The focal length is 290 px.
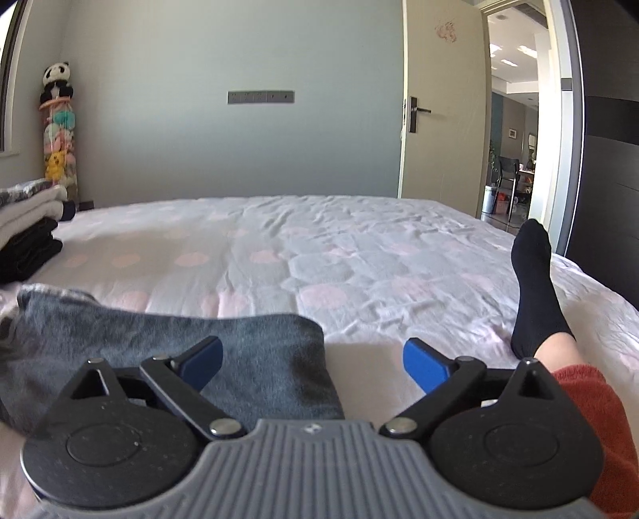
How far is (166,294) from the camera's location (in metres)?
0.430

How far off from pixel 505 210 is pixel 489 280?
168.55 inches

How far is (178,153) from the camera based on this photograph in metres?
1.732

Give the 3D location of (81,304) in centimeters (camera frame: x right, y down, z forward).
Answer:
(-26.7, 4.1, 26.3)

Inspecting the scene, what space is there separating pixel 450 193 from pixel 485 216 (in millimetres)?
2244

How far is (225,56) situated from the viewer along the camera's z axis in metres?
1.545

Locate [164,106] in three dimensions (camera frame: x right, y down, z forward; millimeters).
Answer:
(-1002, -1081, 1593)

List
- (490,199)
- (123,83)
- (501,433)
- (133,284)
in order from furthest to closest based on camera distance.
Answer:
(490,199) > (123,83) > (133,284) > (501,433)

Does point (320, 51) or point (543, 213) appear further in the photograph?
point (543, 213)

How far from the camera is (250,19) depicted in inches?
57.25

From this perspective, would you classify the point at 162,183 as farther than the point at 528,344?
Yes

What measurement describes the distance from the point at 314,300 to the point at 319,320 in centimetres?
5.5

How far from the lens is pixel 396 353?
33.3 cm

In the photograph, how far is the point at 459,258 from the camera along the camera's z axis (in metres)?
0.610

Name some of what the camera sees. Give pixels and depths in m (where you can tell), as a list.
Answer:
- panda (57, 84)
- dark grey knitted garment (153, 336): 0.276 m
- black sock (535, 287): 0.323 m
- pale grey-green wall (239, 159): 1.826 m
- cream door standing open (443, 111): 1.771 m
- rust-red fleece cuff (591, 419)

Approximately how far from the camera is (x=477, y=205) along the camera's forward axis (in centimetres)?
216.4

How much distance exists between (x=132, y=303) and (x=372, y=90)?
1955 mm

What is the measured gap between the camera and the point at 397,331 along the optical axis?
1.223 feet
